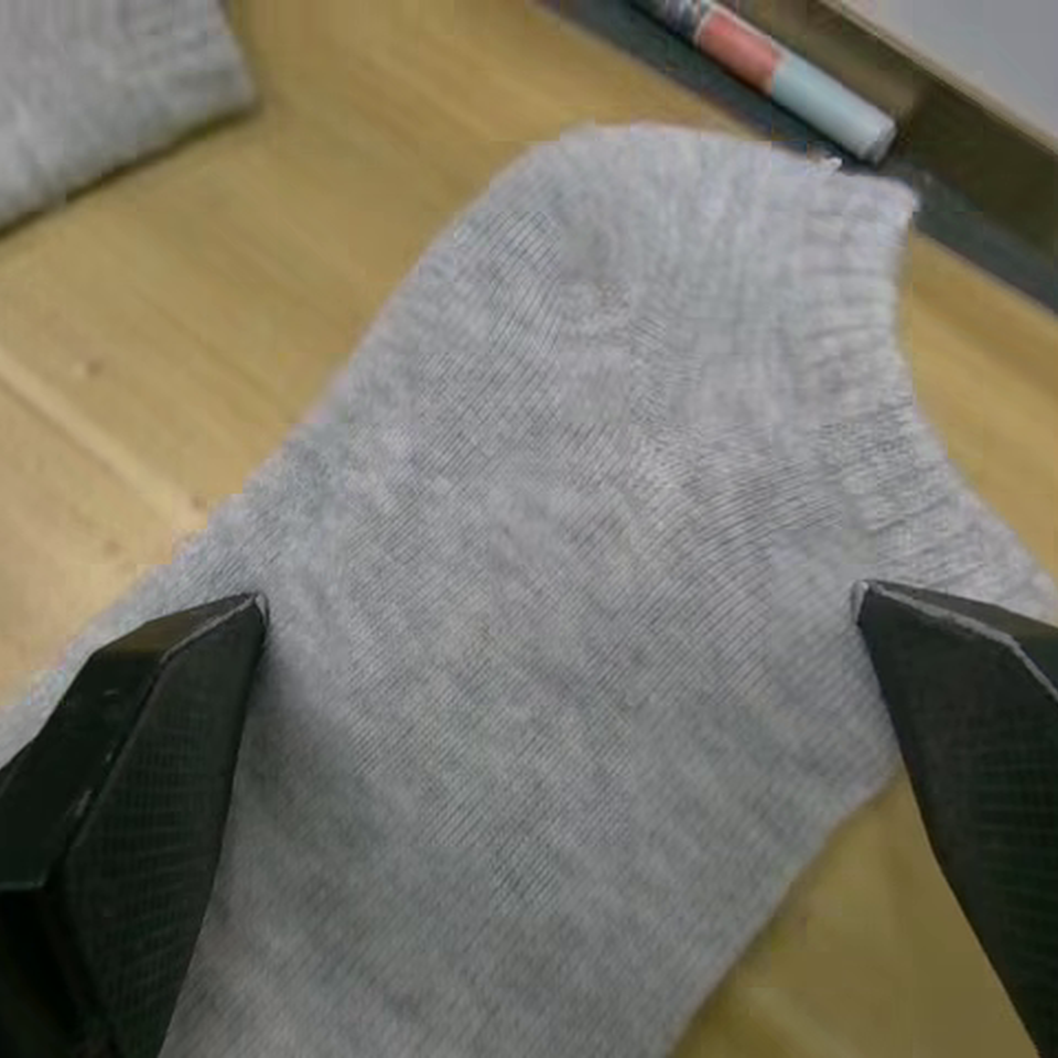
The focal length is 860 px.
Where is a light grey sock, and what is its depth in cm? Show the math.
Location: (565, 721)
Opposite edges: (233, 501), (721, 976)
Size in pixels = √((721 - 233)² + (976 - 501)²) = 681 px
Actual size ≈ 8.5 cm
Distance = focal length · actual size / size in pixels = 860 · 8.5 / 681 = 10.7 cm
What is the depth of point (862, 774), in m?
0.101
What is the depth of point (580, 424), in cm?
12.1
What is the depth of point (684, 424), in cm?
12.1
